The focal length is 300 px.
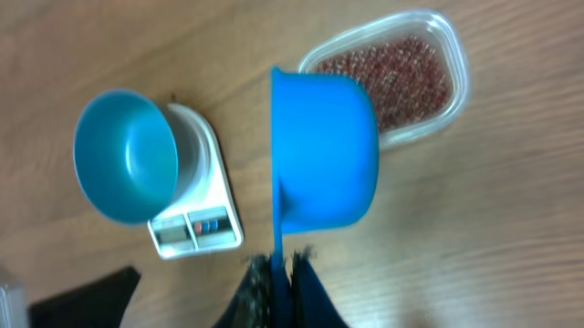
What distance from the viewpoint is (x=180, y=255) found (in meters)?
0.472

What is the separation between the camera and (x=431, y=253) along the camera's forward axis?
35.5 cm

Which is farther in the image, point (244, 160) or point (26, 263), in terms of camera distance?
point (26, 263)

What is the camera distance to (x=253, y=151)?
0.417m

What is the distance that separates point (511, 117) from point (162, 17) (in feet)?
1.575

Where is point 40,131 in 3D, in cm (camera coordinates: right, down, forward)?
(-46.7, -5.8, 55.0)

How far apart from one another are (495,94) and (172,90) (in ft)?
1.393

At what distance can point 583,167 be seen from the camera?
0.989 ft

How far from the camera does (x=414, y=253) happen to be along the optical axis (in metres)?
0.361

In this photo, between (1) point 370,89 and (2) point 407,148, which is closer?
(1) point 370,89

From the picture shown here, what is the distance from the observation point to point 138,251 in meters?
0.499

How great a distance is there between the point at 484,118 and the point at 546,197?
105 millimetres

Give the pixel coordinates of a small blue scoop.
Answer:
(325, 149)

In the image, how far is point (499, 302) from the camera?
1.105ft

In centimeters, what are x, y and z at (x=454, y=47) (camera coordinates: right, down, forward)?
(15.0, -10.4, 26.6)

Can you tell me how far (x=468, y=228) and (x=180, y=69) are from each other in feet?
1.445

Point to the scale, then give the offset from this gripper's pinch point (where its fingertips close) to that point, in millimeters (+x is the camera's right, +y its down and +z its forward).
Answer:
(197, 223), offset (-135, 55, 339)

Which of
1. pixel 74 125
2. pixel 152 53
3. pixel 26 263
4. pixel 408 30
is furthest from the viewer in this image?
pixel 26 263

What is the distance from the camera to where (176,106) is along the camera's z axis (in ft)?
1.399

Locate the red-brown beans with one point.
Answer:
(392,67)
